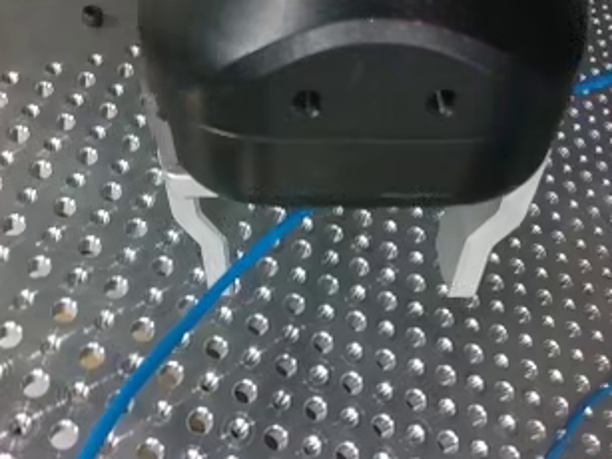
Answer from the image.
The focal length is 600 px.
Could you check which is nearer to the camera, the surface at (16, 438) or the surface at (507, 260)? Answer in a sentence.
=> The surface at (16, 438) is closer.
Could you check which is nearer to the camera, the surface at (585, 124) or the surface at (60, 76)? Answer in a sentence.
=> The surface at (60, 76) is closer.
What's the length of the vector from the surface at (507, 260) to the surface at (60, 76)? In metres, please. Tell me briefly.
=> Estimated: 0.232 m.
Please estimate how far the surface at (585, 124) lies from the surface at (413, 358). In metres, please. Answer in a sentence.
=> It comes to 0.234 m.
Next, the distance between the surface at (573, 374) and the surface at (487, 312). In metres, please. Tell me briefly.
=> Best guess: 0.048 m.
